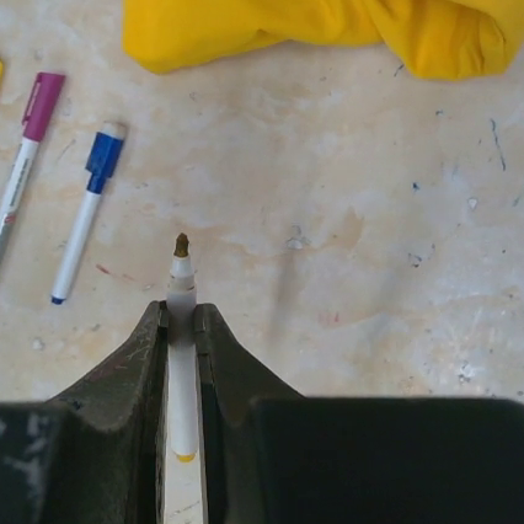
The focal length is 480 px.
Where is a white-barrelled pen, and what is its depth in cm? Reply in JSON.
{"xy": [181, 295], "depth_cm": 13.7}
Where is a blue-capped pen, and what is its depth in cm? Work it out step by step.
Pixel: (107, 145)
Opposite edges: (55, 302), (115, 123)
Size in pixels = √((115 - 55)² + (302 - 123)²) = 189 px
Physical size ≈ 10.9 cm
Distance = focal length × physical size / size in pixels = 480 × 10.9 / 189 = 27.7 cm
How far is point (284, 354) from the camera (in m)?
0.253
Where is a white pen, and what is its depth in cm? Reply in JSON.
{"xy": [47, 86], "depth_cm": 27.6}
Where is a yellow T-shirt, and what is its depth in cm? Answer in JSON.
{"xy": [208, 10], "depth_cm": 21.8}
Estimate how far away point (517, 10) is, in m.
0.170
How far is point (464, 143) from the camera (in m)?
0.221
